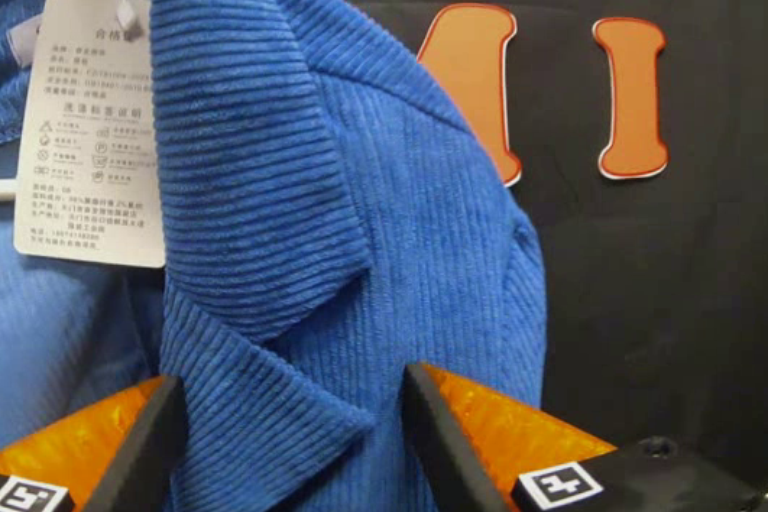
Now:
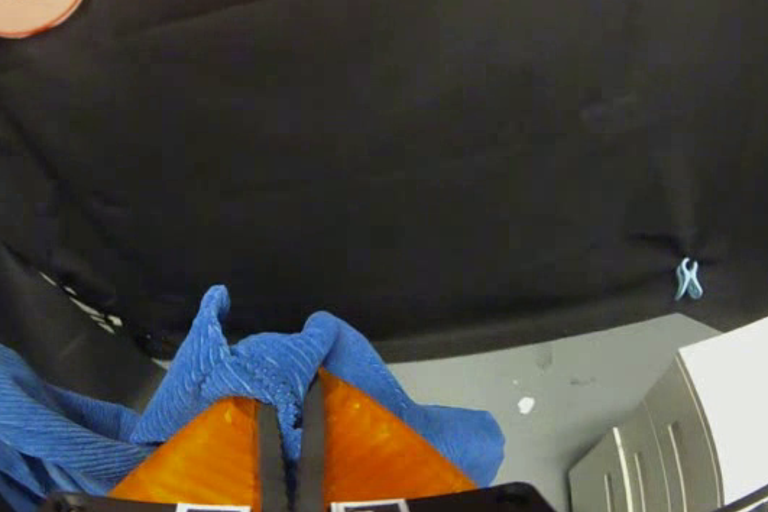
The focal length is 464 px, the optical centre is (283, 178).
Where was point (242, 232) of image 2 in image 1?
hidden
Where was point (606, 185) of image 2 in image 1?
[630, 419]
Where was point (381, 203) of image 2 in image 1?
hidden
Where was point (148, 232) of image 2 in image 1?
hidden
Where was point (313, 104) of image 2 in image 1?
hidden
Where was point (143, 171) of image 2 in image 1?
hidden
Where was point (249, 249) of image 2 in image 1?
hidden
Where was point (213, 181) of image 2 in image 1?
hidden
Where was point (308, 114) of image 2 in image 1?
hidden
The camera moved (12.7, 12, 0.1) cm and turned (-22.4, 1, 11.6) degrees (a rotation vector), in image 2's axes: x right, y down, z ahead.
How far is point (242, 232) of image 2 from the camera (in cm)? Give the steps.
Same point in image 1: hidden, so can't triangulate
Depth by eye ≈ 91.0 cm
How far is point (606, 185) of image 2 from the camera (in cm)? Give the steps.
Same point in image 1: (630, 419)
Lens distortion: too large to triangulate
Depth by eye ≈ 80.3 cm
